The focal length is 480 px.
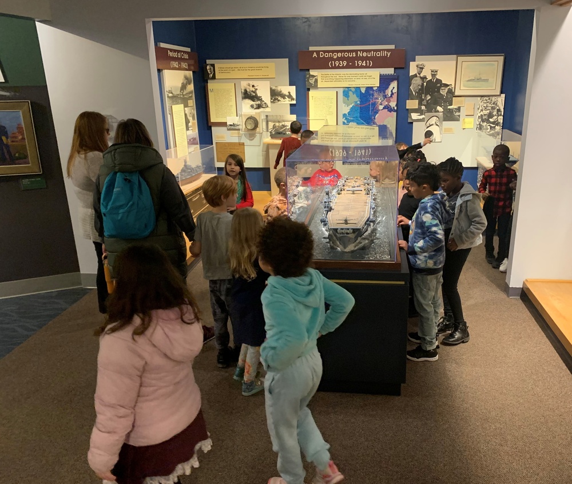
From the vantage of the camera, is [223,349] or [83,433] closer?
[83,433]

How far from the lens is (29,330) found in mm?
4227

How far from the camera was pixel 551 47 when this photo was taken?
3873 millimetres

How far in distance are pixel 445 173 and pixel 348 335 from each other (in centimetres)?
139

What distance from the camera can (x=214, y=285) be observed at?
129 inches

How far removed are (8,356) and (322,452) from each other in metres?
2.83

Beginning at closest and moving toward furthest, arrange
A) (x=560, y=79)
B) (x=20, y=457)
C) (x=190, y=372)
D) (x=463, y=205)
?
(x=190, y=372), (x=20, y=457), (x=463, y=205), (x=560, y=79)

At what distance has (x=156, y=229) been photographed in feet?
10.3

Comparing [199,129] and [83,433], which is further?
[199,129]

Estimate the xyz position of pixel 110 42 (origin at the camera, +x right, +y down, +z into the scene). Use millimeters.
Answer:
(-1593, -1817, 4359)

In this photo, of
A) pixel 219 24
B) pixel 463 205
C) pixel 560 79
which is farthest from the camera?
pixel 219 24

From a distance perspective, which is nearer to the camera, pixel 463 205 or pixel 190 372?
pixel 190 372

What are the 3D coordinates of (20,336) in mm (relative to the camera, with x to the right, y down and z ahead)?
(-2278, 813, 4121)

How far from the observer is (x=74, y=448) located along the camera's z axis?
277cm

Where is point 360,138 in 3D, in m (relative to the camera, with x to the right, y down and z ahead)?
(0.62, -0.85, 3.96)

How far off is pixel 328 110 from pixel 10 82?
4.68m

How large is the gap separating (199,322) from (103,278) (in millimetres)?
2493

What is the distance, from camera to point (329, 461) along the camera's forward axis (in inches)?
88.8

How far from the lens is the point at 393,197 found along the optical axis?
129 inches

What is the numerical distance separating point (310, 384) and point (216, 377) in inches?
58.8

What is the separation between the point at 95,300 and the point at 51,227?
3.18 ft

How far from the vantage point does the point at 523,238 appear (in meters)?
4.36

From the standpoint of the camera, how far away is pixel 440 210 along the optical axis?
3096 millimetres
